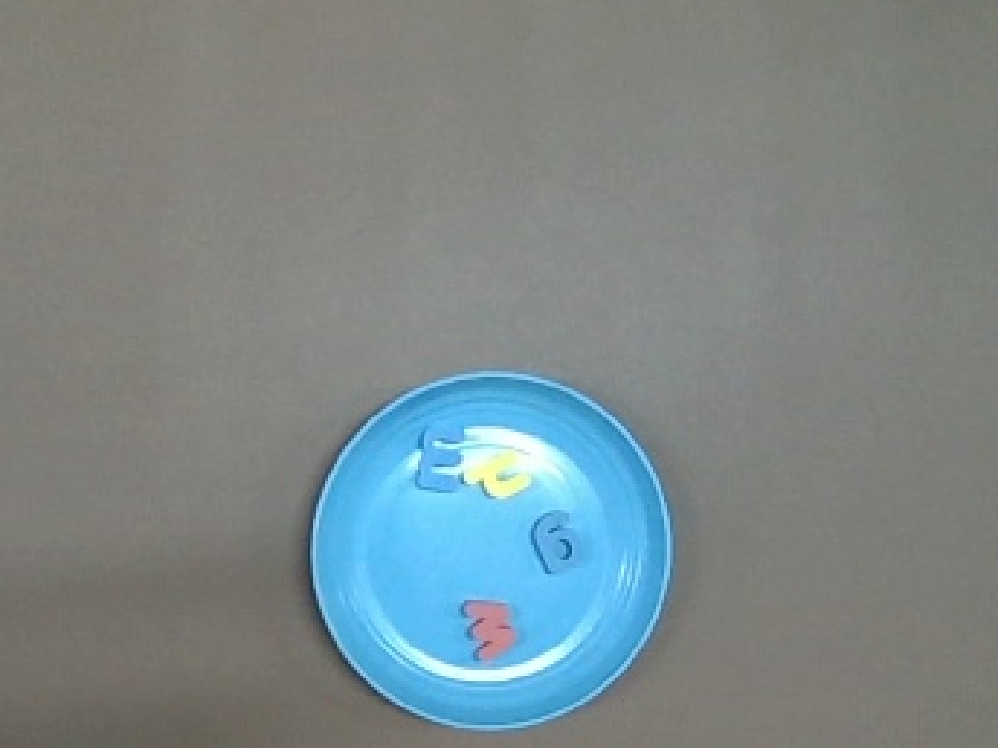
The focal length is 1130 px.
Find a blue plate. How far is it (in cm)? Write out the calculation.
Position in the image: (491, 520)
Endpoints: (311, 552), (671, 552)
Size in pixels = 671 − 311 = 360 px
Physical size ≈ 19.8 cm
Depth = focal length × physical size / size in pixels = 1130 × 19.8 / 360 = 62.1 cm
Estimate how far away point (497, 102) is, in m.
0.62
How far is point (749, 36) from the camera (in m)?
0.62
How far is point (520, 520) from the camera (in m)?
0.63
